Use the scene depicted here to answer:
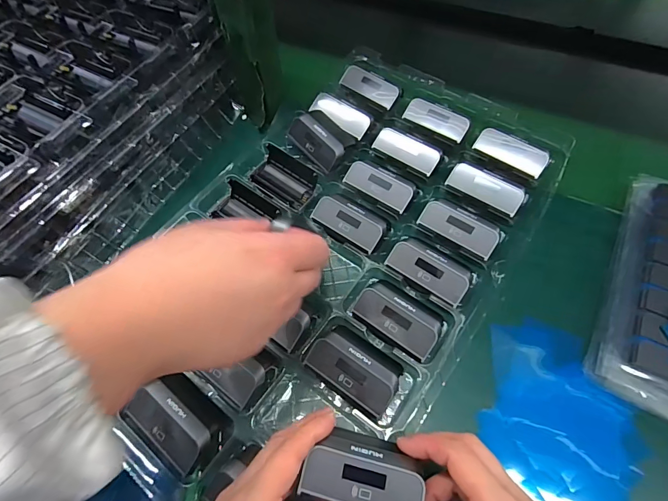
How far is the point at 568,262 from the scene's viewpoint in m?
0.366

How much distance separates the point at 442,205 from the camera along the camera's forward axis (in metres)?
0.373

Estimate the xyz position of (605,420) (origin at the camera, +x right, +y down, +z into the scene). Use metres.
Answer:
(0.209, 0.131, 0.297)

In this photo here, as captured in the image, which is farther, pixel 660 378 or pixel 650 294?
pixel 650 294

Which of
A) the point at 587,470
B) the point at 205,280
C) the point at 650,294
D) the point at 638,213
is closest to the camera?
the point at 205,280

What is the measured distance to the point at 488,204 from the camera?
1.254ft

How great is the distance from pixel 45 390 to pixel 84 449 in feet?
0.097

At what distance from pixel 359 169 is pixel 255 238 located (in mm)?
225

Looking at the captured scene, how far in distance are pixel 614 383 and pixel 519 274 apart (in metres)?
0.110

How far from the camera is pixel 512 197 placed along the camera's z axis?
1.241ft

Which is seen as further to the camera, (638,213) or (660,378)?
(638,213)

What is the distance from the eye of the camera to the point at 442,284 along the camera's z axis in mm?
338

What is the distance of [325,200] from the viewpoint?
1.257 ft

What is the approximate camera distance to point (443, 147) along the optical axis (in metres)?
0.435

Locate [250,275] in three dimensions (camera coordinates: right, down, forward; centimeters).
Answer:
(-4.4, 1.3, 19.7)

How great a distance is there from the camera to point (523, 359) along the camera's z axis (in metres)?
0.326

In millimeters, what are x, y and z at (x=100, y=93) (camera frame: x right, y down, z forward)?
(-205, -138, 323)

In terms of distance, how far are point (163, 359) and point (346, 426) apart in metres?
0.181

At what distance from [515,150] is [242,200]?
0.300 meters

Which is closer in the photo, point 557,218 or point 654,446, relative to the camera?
point 654,446

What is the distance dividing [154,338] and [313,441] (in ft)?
0.398

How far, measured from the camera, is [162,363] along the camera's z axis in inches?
6.92

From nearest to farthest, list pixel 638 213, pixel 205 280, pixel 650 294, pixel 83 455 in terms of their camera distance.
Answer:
pixel 83 455, pixel 205 280, pixel 650 294, pixel 638 213
